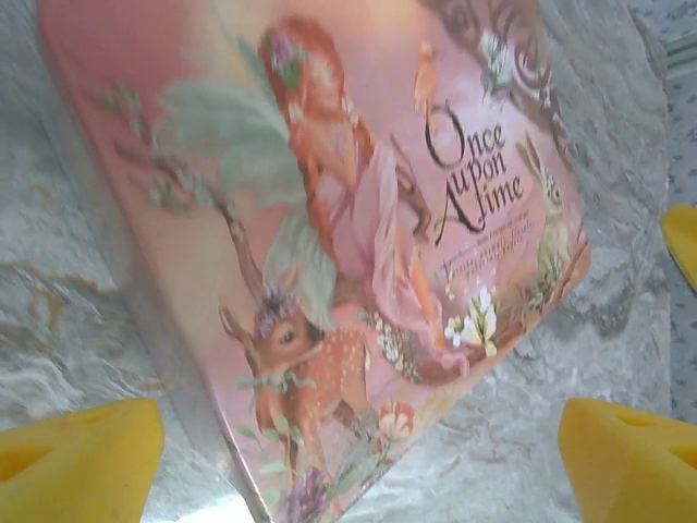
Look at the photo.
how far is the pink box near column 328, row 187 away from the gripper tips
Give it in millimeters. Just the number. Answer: 85
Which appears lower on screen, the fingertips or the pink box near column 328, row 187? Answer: the fingertips
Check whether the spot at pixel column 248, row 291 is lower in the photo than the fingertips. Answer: no
